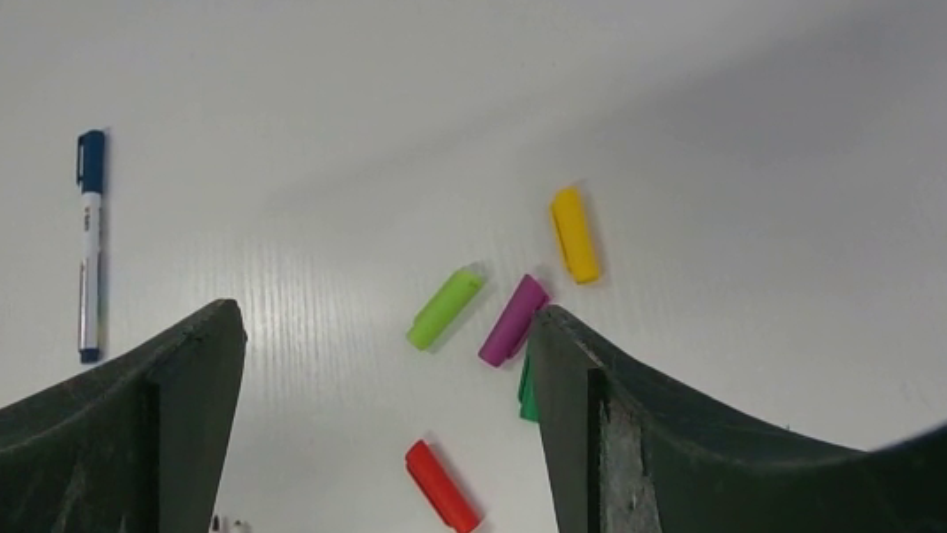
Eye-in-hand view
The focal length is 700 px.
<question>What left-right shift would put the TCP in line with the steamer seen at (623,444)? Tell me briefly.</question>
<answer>I'd need a view that shows the steamer, and this one doesn't.</answer>
